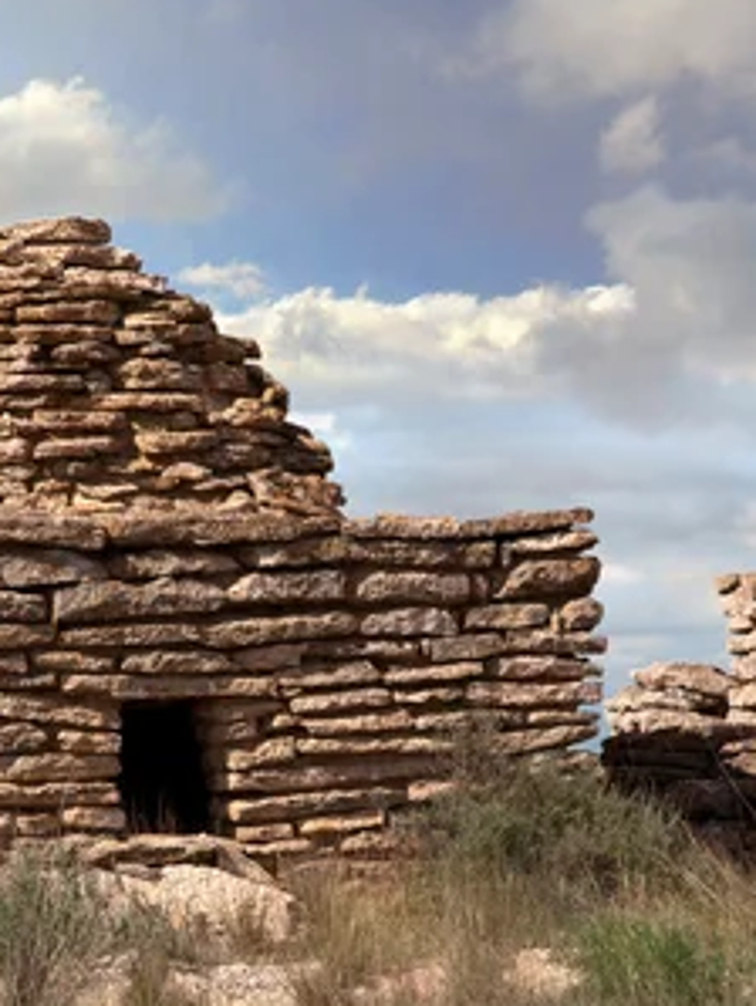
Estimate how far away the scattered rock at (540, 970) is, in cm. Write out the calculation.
Endpoints: (505, 974), (583, 974)
Actual size ≈ 32.9 cm
Size in pixels = 583 − 505 = 78 px
Focal length ≈ 1990 px
Depth = focal length × actual size ÷ size in pixels = 1990 × 32.9 ÷ 78 = 839.4 cm
